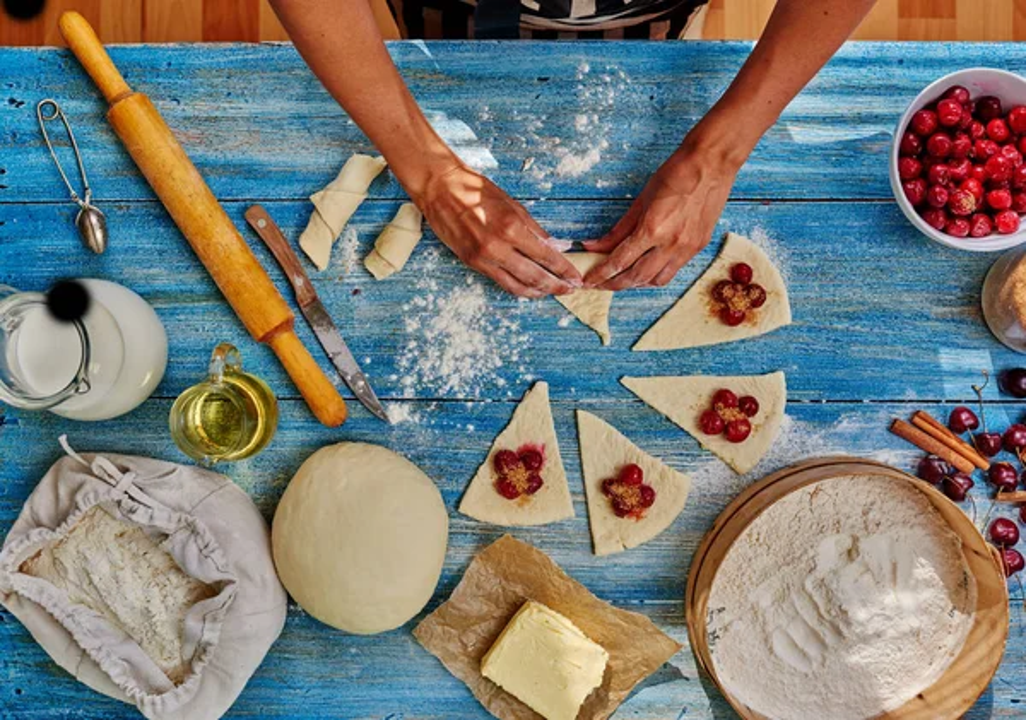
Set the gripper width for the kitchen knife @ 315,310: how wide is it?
Roughly 0.7 in
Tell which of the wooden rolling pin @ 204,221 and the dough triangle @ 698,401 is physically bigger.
The wooden rolling pin
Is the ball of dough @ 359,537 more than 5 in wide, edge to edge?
Yes
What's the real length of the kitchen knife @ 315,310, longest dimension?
Roughly 8.7 in
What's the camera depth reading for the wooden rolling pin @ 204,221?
Roughly 42.2 in
